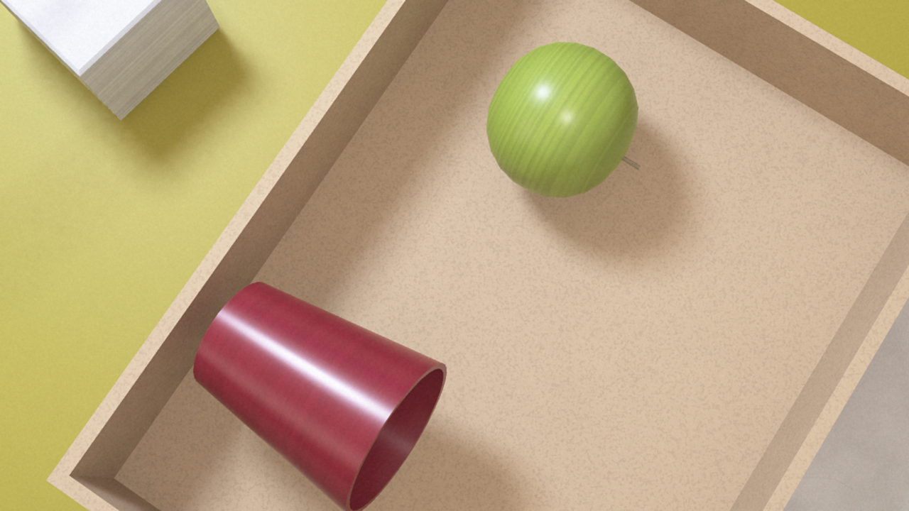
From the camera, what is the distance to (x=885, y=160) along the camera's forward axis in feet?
2.177

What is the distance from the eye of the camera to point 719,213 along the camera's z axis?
0.659 meters

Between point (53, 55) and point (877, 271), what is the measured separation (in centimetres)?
48.2

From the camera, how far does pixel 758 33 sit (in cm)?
63.0

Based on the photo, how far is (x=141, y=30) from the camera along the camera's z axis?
62.2cm

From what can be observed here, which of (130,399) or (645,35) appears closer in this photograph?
(130,399)

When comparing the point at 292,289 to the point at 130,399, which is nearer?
the point at 130,399

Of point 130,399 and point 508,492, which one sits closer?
point 130,399

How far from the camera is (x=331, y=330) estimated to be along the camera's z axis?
560mm

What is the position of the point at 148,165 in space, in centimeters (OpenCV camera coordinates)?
(-17.5, -5.1, 67.4)

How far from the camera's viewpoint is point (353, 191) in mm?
665

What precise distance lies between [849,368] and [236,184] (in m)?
0.344

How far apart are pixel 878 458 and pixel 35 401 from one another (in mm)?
459

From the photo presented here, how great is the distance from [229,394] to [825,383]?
296 millimetres

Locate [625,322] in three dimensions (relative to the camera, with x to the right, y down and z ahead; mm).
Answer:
(94, 37, 647)

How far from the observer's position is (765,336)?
64.4cm

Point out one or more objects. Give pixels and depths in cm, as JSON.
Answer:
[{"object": "cup", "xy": [319, 389], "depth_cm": 54.0}]

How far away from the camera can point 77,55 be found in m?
0.608
